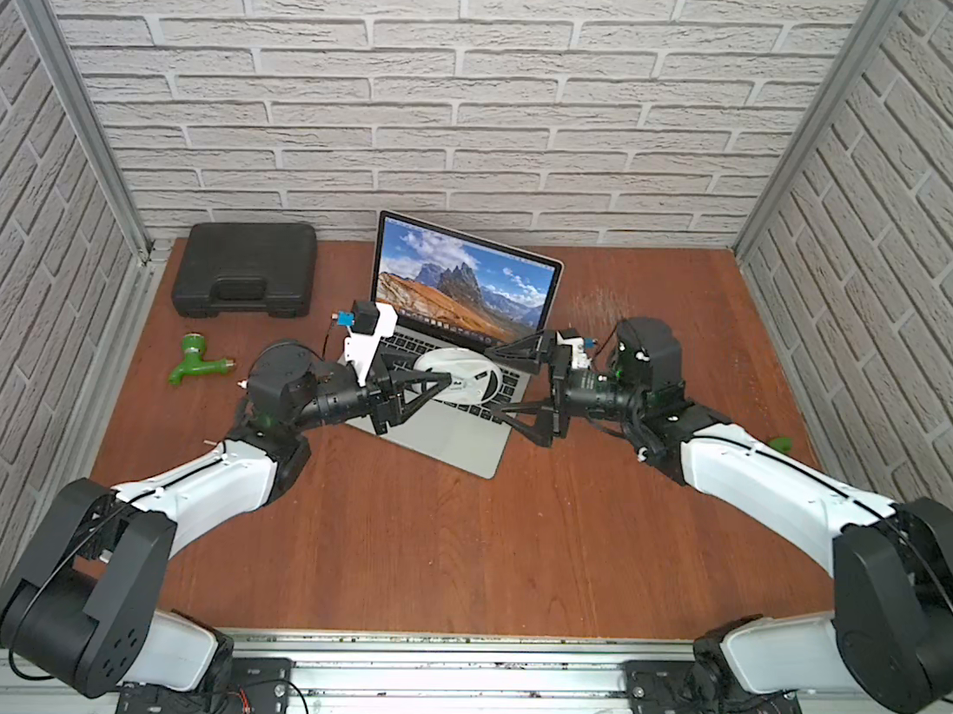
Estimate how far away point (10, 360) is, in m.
0.86
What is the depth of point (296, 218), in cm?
121.5
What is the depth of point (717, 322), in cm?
113.0
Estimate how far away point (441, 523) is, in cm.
88.6
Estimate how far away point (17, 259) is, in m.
0.88
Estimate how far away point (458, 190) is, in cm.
116.7
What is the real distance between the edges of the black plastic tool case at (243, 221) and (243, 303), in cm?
17.5
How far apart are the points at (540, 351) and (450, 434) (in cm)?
29.3
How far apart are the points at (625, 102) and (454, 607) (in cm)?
81.3
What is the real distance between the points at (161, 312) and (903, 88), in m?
1.20
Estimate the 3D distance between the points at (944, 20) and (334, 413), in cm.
91.3
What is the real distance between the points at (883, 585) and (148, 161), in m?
1.14
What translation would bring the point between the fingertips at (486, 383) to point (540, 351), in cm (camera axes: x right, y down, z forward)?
5.3, -4.6, -7.5
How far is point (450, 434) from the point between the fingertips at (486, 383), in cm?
19.5
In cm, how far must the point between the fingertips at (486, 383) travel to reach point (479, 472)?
19.7
